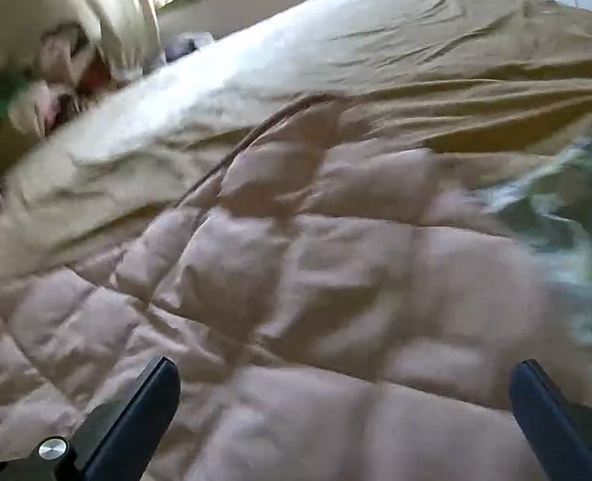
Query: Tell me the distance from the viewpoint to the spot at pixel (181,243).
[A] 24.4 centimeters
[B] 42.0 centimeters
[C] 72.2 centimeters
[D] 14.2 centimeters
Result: [A]
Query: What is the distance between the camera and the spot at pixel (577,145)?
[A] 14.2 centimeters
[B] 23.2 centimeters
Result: [B]
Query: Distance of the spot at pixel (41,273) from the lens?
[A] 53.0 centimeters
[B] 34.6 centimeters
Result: [A]
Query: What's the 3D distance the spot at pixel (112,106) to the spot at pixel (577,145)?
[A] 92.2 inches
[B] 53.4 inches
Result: [B]
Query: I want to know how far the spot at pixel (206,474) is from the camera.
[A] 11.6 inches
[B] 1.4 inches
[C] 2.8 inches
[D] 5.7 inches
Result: [D]
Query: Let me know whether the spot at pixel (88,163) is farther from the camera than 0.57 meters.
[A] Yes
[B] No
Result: [A]
